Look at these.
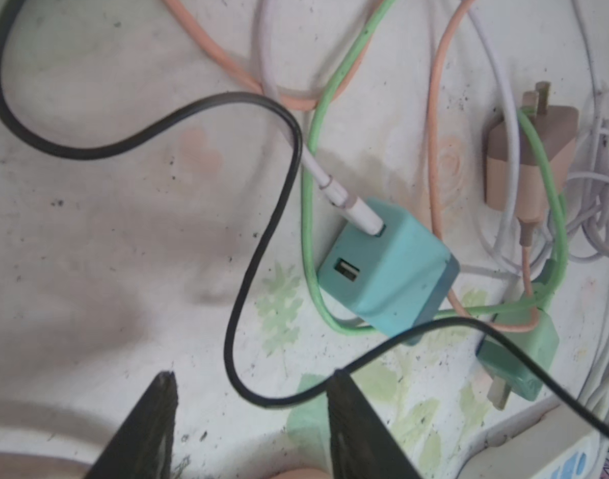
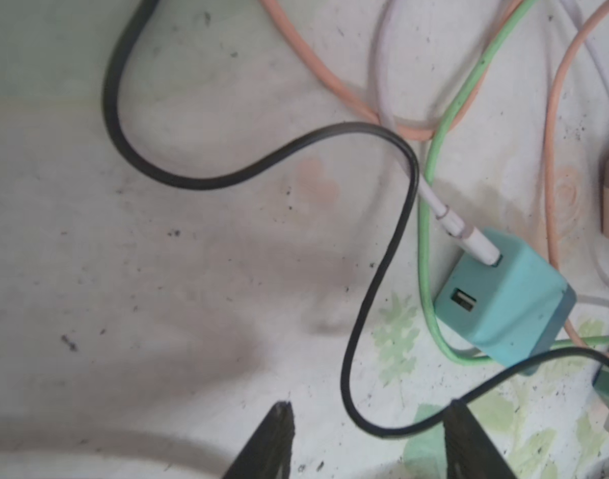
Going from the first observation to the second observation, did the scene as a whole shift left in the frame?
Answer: no
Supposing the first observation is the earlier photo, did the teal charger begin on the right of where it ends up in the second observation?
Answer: no
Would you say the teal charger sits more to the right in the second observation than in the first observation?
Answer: yes
